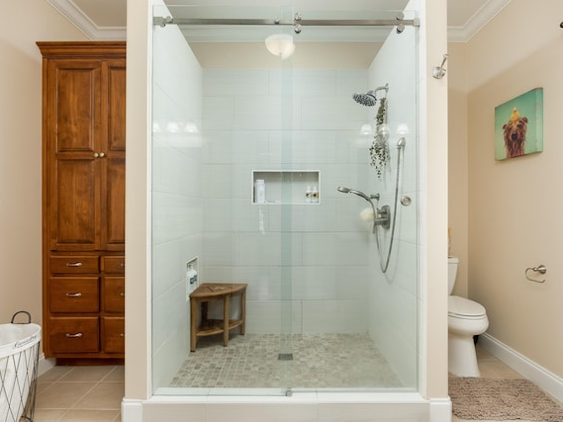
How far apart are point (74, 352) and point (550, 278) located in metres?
3.17

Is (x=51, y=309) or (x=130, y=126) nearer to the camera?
(x=130, y=126)

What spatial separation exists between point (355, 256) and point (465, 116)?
6.34 ft

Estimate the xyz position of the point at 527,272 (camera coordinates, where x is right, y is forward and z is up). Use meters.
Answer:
(1.67, 2.26, -0.42)

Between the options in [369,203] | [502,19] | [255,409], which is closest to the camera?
[255,409]

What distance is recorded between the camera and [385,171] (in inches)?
79.4

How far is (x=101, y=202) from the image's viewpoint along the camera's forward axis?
2239 millimetres

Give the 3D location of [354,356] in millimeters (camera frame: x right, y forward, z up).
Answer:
(427, 1921, -853)

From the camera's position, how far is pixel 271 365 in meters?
1.85

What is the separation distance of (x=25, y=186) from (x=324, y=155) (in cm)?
200

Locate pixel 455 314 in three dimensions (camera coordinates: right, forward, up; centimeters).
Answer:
(118, 225, -71)

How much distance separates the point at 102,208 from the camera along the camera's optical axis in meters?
2.24

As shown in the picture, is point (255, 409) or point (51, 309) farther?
point (51, 309)

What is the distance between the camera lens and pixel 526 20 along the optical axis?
2298 millimetres

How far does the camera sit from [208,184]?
1.95 m

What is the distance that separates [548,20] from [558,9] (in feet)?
0.25

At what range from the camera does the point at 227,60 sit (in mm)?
1919

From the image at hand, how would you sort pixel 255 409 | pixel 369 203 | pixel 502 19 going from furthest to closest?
pixel 502 19 → pixel 369 203 → pixel 255 409

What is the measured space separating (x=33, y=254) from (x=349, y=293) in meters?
2.15

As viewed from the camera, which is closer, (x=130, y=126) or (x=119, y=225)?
(x=130, y=126)

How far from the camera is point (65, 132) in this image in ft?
7.31

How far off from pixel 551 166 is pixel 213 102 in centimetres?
212

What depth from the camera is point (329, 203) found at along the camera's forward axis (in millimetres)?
2025
